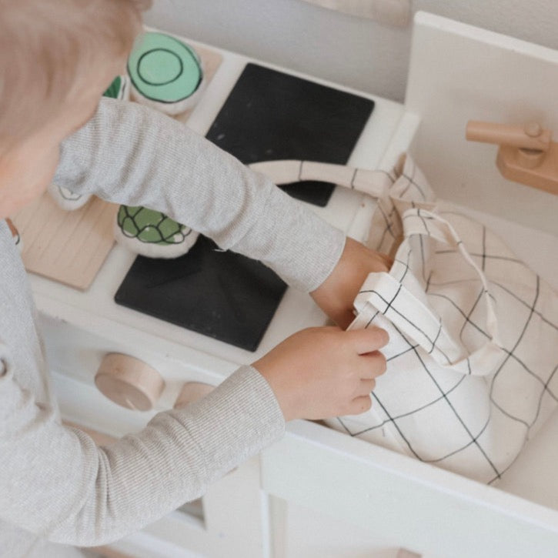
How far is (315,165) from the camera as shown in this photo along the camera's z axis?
822mm

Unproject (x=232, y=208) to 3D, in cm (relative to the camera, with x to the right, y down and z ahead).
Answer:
(-4, -6, 72)

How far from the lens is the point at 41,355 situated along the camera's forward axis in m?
0.75

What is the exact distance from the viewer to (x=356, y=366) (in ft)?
2.26

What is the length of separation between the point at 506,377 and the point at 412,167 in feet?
0.71

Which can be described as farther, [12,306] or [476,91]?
[476,91]

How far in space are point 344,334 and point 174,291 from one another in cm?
17

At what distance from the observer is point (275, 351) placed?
27.1 inches

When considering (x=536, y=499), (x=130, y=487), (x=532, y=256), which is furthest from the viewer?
(x=532, y=256)

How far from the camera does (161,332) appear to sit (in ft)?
2.53

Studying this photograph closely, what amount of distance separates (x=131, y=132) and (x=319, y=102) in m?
0.25

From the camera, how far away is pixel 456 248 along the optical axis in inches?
32.1

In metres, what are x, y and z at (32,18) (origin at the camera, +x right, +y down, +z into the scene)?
(-0.12, -0.13, 0.45)

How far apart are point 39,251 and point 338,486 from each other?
330mm

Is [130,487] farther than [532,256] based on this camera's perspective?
No

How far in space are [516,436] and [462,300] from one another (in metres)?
0.12

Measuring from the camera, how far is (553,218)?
3.06 feet

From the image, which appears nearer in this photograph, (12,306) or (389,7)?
(12,306)

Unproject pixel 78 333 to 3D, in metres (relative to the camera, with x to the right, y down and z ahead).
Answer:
(-0.17, 0.05, 0.78)

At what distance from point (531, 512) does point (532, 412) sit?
14 cm

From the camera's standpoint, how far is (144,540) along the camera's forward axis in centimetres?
118

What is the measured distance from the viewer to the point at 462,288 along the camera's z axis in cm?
80

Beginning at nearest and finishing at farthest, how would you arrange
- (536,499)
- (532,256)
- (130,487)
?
(130,487), (536,499), (532,256)
